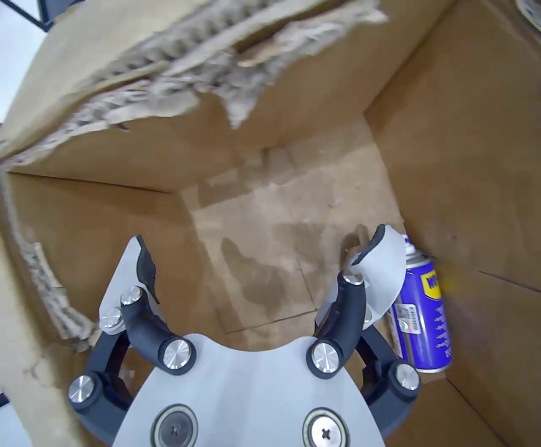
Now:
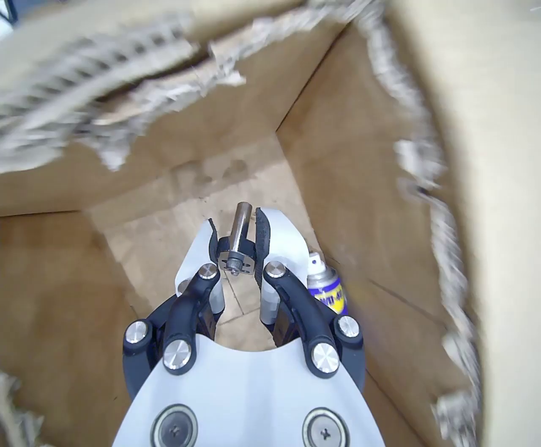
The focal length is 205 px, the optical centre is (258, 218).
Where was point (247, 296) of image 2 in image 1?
hidden
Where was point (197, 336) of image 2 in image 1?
on the gripper
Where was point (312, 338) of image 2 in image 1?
on the gripper
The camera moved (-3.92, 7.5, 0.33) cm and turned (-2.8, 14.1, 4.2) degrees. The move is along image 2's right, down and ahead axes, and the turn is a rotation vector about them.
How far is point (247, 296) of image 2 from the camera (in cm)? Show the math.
Same point in image 1: hidden, so can't triangulate
Estimated depth ≈ 23.0 cm
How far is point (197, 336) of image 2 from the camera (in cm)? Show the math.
Same point in image 1: it moves with the camera, so can't triangulate
Estimated depth ≈ 6.9 cm
